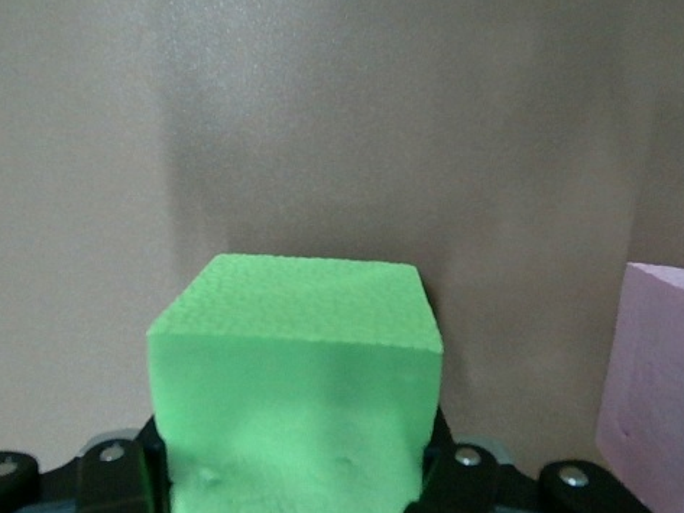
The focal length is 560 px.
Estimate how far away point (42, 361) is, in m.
0.19
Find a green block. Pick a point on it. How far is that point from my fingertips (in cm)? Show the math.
Where the fingertips would meet: pixel (304, 420), depth: about 16.4 cm
Green block: pixel (295, 367), depth: about 11.2 cm
Forward = object depth - fingertip depth = 11.2 - 16.4 = -5.2 cm
Right of the fingertips: about 0.1 cm
Down from the fingertips: about -3.0 cm
Total distance = sqrt(forward^2 + right^2 + down^2) = sqrt((-5.2)^2 + 0.1^2 + (-3.0)^2) = 6.0 cm
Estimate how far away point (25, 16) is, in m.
0.17
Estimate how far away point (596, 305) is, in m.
0.18
